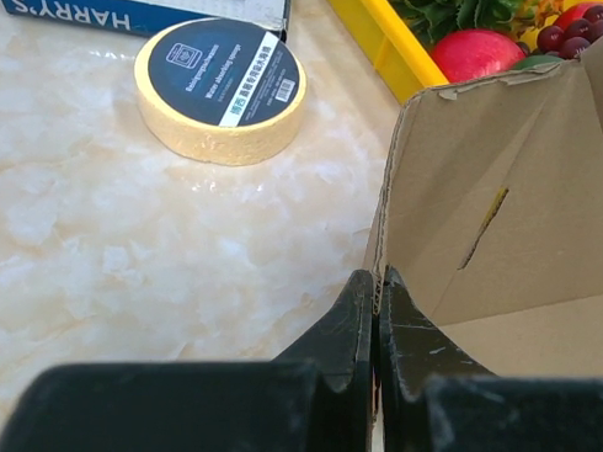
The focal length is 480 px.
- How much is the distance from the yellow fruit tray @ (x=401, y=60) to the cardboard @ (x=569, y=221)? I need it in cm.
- roughly 18.2 cm
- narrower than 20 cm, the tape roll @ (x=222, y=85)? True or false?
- true
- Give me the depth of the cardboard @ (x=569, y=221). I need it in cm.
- roughly 24.6 cm
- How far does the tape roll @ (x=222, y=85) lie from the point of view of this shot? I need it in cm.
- roughly 30.5 cm
